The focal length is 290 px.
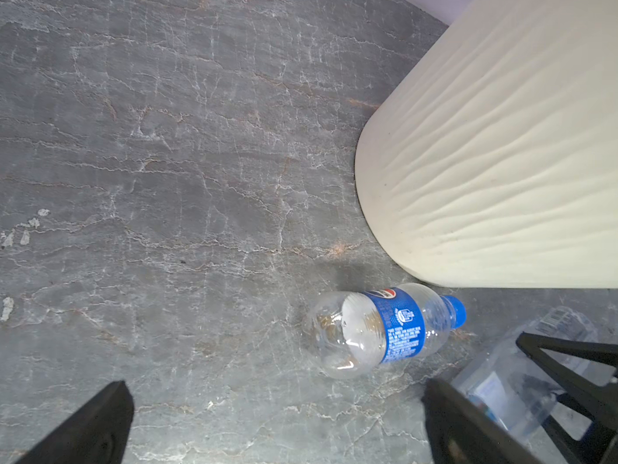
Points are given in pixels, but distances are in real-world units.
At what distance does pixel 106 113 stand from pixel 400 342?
1.004ft

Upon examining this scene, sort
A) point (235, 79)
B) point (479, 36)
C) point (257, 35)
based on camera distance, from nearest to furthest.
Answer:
point (479, 36)
point (235, 79)
point (257, 35)

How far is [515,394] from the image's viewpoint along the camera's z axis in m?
0.27

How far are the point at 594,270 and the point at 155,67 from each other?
1.197 ft

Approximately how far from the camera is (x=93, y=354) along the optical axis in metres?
0.20

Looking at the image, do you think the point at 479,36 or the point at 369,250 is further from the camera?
the point at 369,250

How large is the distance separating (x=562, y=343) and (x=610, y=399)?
5.2cm

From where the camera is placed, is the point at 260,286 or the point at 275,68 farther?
the point at 275,68

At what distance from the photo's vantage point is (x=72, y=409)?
0.19m

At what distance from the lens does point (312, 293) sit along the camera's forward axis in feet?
0.94

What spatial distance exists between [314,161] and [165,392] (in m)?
0.24

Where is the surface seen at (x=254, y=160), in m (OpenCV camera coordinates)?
(-0.055, -0.066, 0.288)

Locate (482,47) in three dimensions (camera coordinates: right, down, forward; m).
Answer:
(0.104, -0.105, 0.195)

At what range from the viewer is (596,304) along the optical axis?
0.46 meters

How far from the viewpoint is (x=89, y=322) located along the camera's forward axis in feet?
0.67

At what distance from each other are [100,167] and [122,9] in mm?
154

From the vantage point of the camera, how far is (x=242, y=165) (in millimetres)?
282

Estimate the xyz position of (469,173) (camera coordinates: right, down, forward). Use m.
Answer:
(0.105, -0.036, 0.213)

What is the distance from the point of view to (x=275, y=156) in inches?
11.78

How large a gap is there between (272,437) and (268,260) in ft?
0.45

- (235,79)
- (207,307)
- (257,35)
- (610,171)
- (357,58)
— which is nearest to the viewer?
(610,171)

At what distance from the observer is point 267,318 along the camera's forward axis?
0.26 meters

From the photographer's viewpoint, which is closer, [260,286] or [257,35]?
[260,286]
